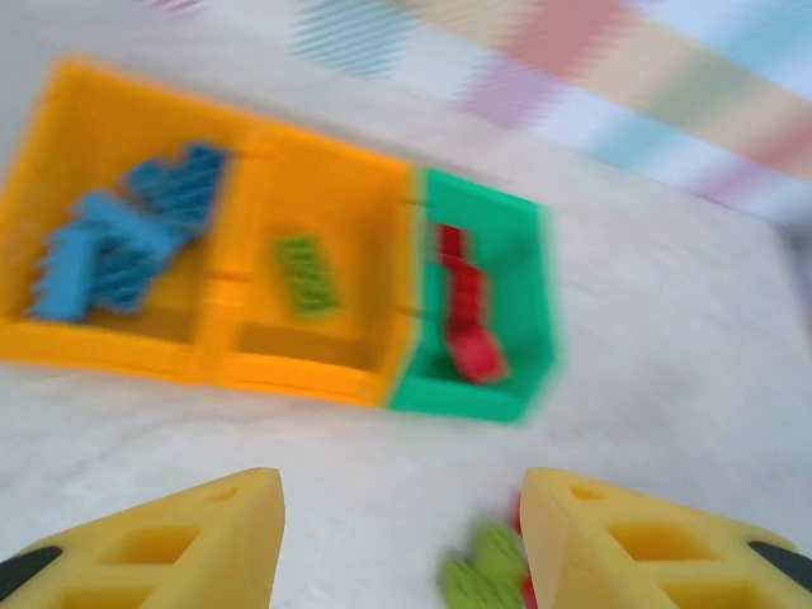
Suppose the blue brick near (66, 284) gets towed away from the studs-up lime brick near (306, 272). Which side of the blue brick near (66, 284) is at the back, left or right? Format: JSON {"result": "right"}
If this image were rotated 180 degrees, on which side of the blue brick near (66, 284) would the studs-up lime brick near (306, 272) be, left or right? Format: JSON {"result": "left"}
